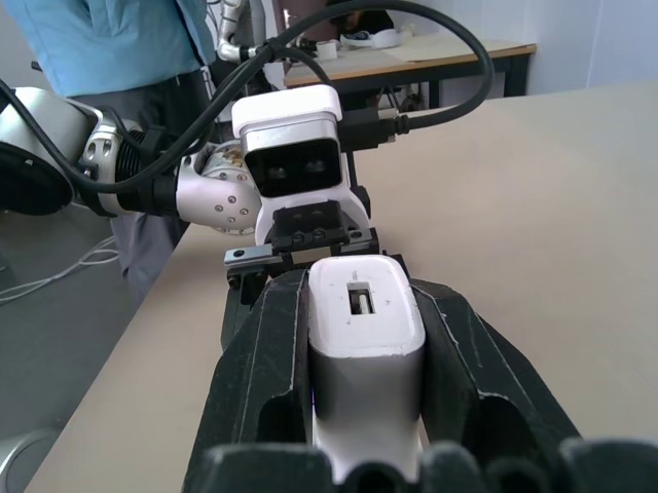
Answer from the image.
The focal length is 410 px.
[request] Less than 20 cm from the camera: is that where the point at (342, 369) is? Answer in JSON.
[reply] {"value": true}
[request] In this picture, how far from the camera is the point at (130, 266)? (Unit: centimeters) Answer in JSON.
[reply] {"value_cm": 123.6}
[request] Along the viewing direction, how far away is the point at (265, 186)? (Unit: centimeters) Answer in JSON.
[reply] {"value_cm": 19.6}
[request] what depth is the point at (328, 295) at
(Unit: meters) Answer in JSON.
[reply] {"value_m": 0.086}
